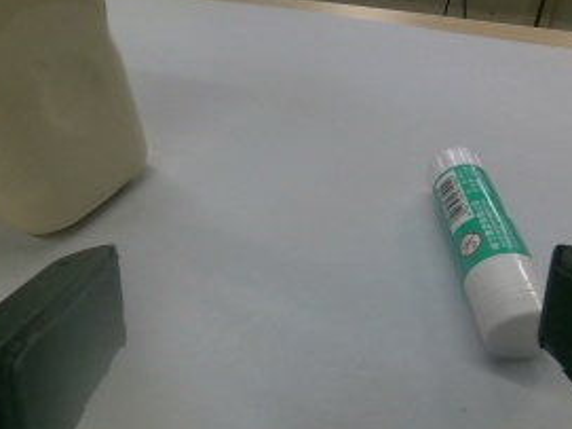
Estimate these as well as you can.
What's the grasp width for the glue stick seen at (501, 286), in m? around 0.023 meters
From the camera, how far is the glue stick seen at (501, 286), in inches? around 5.9 inches
